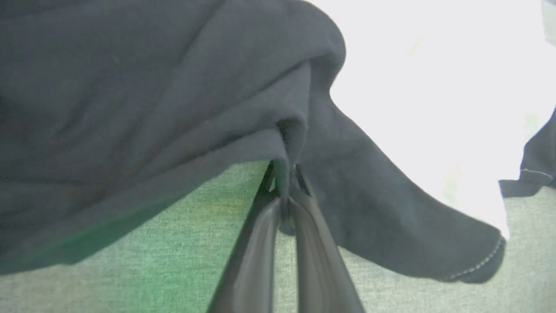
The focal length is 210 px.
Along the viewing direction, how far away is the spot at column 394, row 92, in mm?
About 162 millimeters.
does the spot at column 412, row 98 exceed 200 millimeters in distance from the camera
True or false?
false
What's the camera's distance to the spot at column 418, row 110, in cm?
It's roughly 16 centimeters from the lens.
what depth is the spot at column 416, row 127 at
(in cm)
Roughly 16 centimeters.
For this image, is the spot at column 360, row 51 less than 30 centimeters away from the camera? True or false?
true
